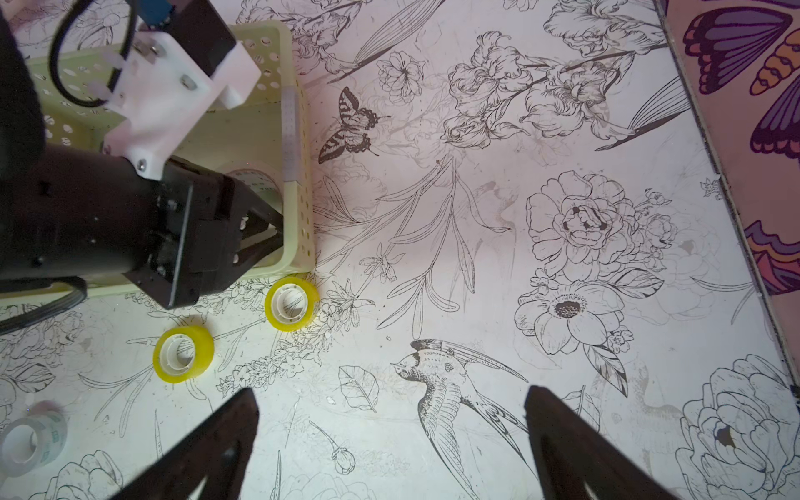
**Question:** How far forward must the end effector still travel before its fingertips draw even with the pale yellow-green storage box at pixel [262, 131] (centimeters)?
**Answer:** It's 27.6 cm.

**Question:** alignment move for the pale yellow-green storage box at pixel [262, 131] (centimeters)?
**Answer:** 15.0 cm to the left and 5.4 cm up in the end effector's frame.

